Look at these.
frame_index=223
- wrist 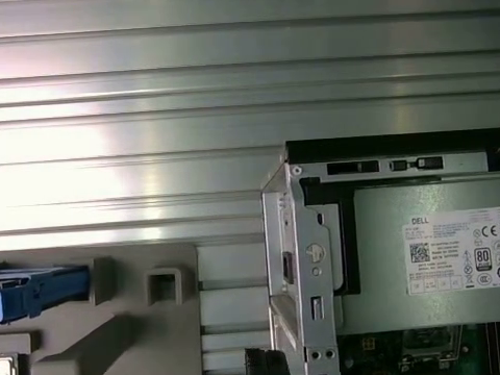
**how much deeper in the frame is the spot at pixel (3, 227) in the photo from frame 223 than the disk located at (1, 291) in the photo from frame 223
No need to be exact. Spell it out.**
sixteen centimetres

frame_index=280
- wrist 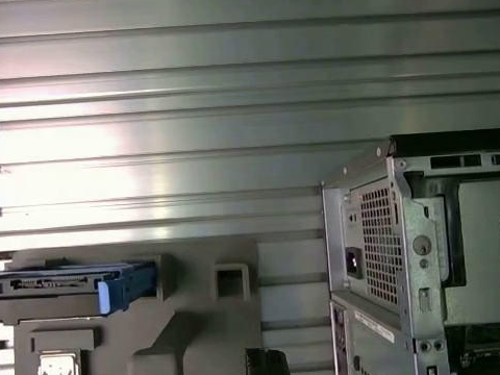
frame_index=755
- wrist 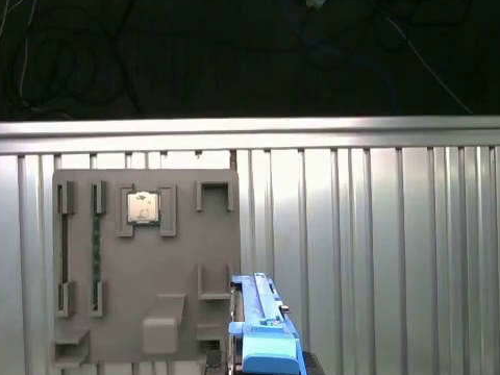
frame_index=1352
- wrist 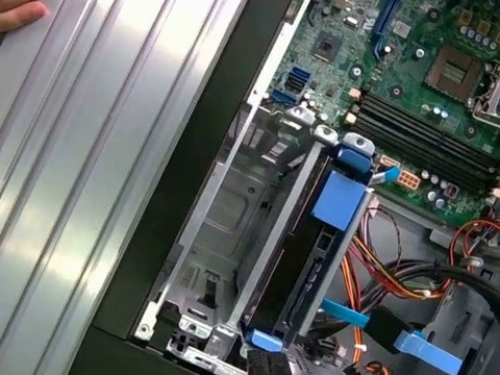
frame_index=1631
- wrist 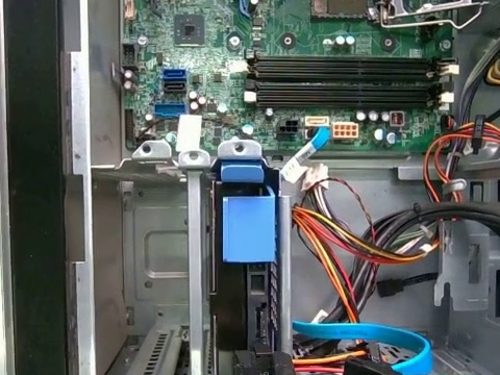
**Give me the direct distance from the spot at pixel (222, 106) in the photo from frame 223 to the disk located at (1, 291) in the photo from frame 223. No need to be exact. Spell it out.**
twenty-four centimetres

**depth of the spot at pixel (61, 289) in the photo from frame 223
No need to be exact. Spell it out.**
twenty-seven centimetres

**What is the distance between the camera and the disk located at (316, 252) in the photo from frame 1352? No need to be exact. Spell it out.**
twenty-two centimetres

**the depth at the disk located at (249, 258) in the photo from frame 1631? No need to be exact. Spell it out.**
sixteen centimetres

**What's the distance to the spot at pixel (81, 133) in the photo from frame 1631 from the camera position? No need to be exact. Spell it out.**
fifteen centimetres

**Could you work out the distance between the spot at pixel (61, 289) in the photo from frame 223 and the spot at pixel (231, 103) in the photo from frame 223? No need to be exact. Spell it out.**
twenty-two centimetres

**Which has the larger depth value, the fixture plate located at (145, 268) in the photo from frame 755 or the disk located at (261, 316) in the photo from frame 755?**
the fixture plate

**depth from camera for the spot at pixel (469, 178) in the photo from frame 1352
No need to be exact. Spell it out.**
thirty-six centimetres

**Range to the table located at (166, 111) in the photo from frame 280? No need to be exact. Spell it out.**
thirty-eight centimetres

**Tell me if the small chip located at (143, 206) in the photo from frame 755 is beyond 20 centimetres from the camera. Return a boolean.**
true

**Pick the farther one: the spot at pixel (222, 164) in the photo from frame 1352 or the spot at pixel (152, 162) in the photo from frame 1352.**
the spot at pixel (152, 162) in the photo from frame 1352

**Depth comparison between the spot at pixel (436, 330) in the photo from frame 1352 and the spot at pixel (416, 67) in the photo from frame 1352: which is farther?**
the spot at pixel (416, 67) in the photo from frame 1352

